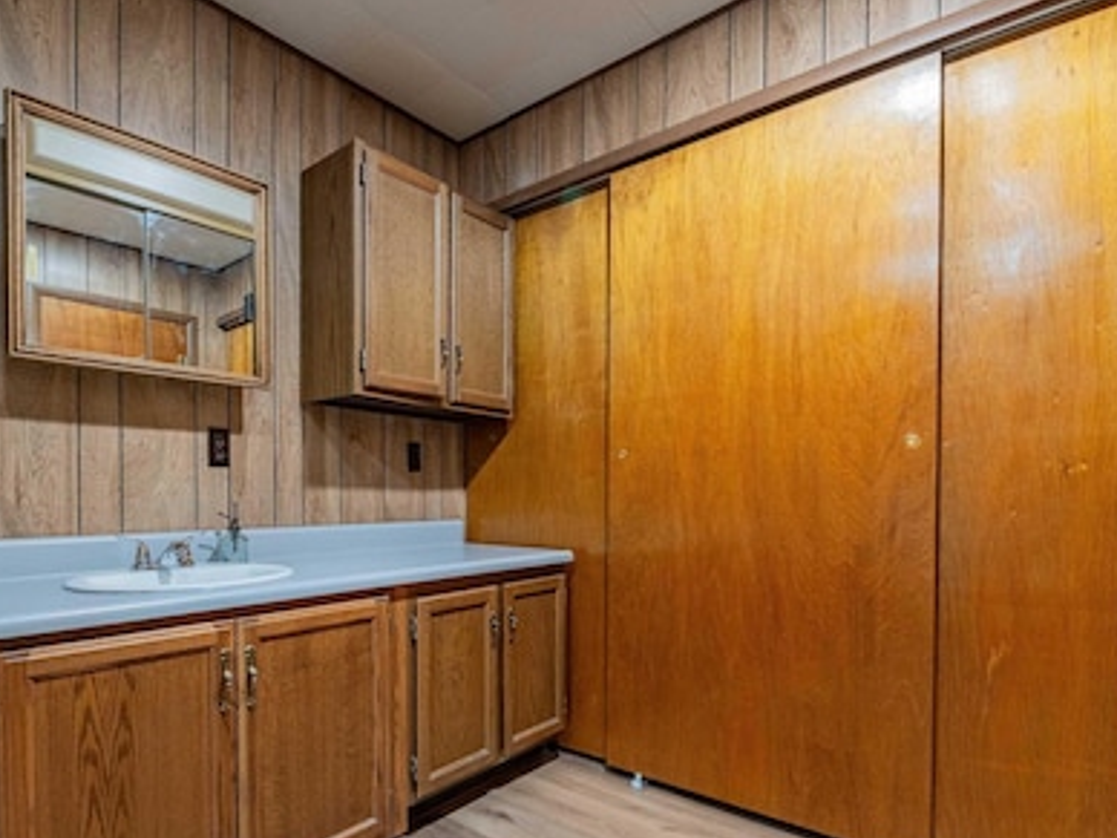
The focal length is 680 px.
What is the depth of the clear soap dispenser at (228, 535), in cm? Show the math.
Opposite edges: (234, 501), (234, 563)
Actual size ≈ 18.0 cm
Size in the image = 563 − 501 = 62 px
Depth = focal length × actual size ÷ size in the image = 680 × 18.0 ÷ 62 = 197.4 cm
